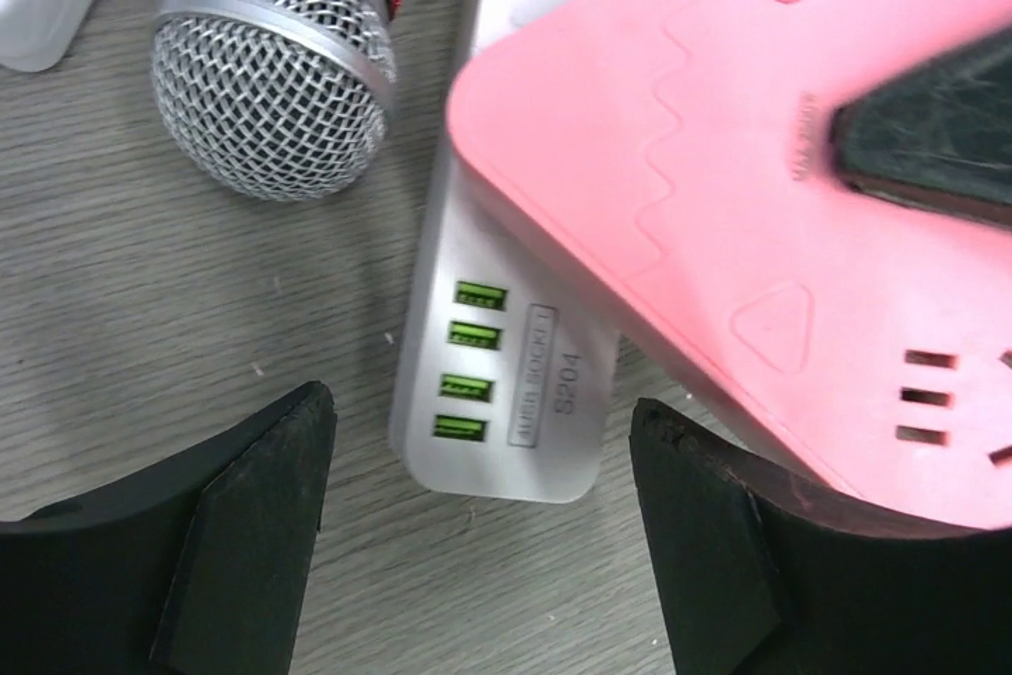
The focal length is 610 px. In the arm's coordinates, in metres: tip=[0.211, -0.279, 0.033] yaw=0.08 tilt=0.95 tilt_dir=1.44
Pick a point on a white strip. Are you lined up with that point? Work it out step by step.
White strip: pixel (496, 471)
Where the gripper would land if it went straight down: (483, 413)
Offset right in the picture: about 0.000 m
Offset up in the picture: about -0.012 m
Picture right, in the arm's axes = (cos(yaw), sin(yaw)) = (cos(0.08), sin(0.08)) = (0.997, 0.080)
Picture up, in the arm's axes = (-sin(yaw), cos(yaw)) = (-0.080, 0.997)
Move = offset right * picture right + offset up * picture up = 0.000 * (0.997, 0.080) + (-0.012) * (-0.080, 0.997) = (0.001, -0.012) m
Goal = tip + move = (0.211, -0.279) + (0.001, -0.012) = (0.212, -0.291) m
Distance to move = sqrt(0.001^2 + (-0.012)^2) = 0.012 m
Lined up (within 0.02 m)? 0.012 < 0.02, so yes
